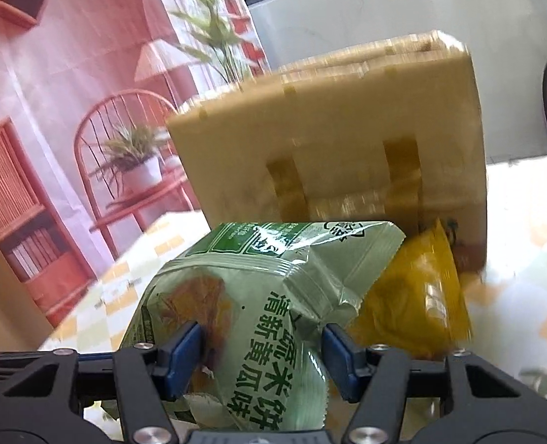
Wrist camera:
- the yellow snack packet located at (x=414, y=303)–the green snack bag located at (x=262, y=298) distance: 156 mm
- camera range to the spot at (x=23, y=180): 901 mm
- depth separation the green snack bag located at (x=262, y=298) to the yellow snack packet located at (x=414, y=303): 116 mm
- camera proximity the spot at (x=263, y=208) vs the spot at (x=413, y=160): The spot at (x=413, y=160)
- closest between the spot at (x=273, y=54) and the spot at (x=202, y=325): The spot at (x=202, y=325)
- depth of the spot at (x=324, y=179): 340 mm
